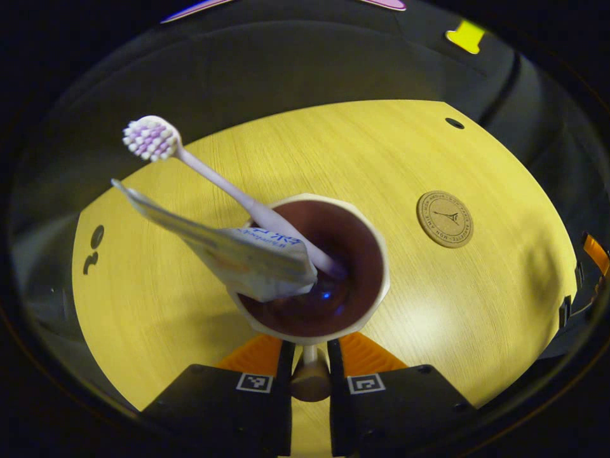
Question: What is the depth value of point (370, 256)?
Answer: 9.7 cm.

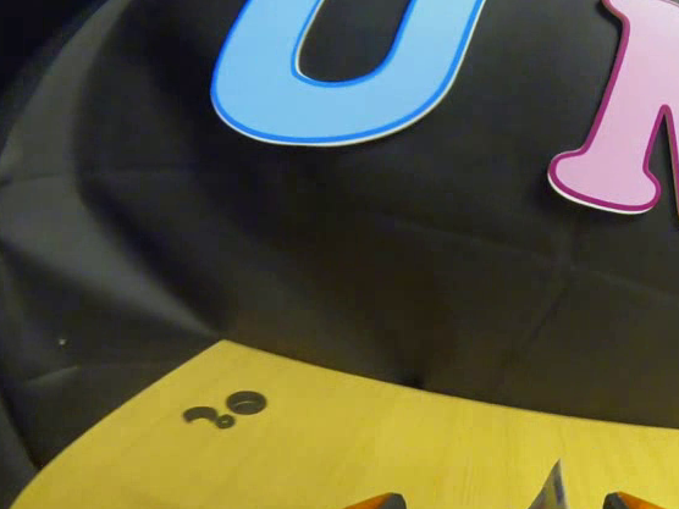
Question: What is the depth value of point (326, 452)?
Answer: 36.9 cm.

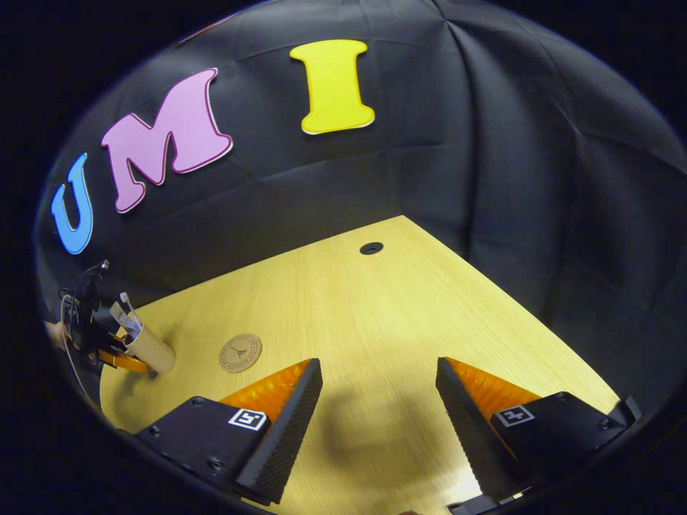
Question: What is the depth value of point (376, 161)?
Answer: 49.5 cm.

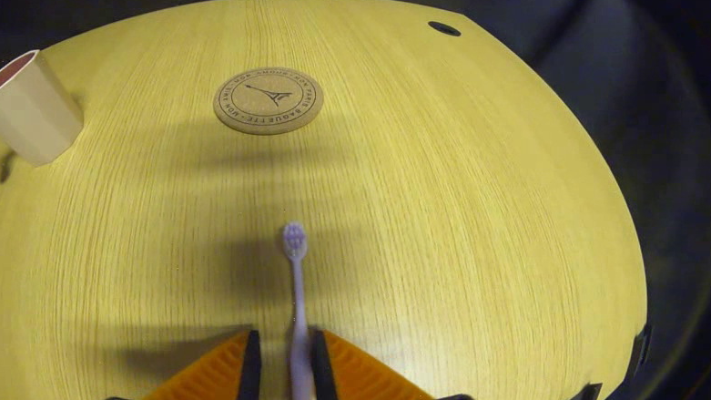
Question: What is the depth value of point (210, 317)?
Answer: 13.7 cm.

